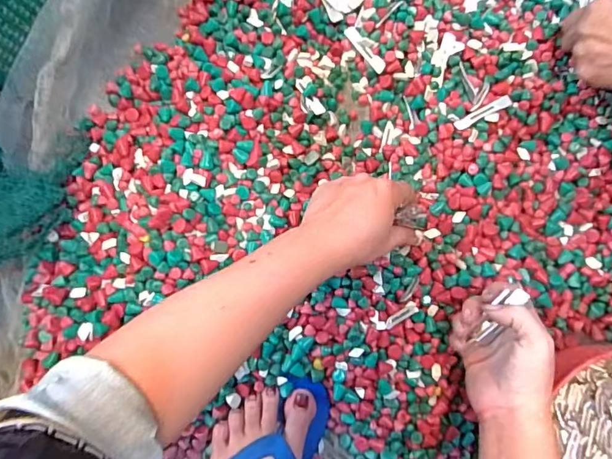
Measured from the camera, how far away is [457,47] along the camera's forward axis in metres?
0.468

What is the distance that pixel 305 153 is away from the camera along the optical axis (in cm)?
49.2

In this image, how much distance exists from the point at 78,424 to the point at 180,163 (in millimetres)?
268

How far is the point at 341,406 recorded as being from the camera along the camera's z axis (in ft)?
1.517

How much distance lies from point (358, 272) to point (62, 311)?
28.7cm

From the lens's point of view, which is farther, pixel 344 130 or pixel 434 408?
pixel 344 130

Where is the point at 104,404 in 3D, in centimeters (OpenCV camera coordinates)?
(-10.9, 9.5, 25.6)

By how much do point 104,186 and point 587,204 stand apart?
1.608 ft

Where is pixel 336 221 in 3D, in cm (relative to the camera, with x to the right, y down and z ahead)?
(2.5, -0.6, 37.1)

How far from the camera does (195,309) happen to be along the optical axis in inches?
12.26

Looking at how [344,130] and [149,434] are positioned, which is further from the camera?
[344,130]

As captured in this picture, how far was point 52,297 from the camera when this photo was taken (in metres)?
0.458

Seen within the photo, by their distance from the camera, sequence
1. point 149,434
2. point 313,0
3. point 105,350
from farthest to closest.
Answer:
point 313,0
point 105,350
point 149,434

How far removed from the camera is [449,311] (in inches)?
17.63

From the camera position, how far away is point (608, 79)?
0.412 m

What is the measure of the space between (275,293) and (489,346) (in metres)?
0.208

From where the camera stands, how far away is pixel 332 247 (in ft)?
1.172

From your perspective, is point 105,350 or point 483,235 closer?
point 105,350

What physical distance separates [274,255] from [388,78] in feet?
0.842

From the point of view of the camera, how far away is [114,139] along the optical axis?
49.6 centimetres

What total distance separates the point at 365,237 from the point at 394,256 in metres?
0.100

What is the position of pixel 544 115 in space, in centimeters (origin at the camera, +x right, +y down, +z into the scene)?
(25.2, -12.0, 46.8)

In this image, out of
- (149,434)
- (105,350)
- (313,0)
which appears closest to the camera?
(149,434)
